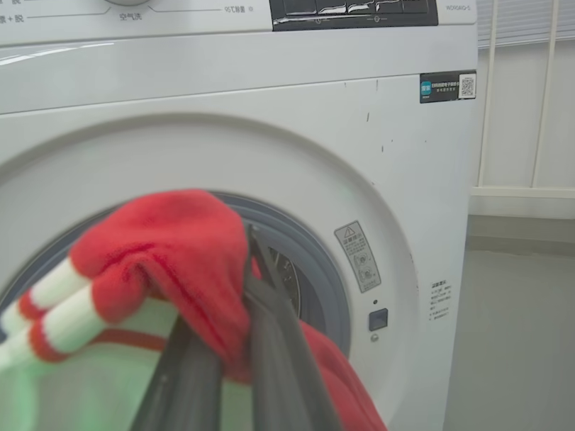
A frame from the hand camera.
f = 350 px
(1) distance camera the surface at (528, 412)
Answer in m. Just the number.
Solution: 0.827
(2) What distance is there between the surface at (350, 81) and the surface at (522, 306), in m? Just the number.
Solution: 1.237
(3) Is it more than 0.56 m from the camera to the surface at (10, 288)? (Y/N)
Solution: N
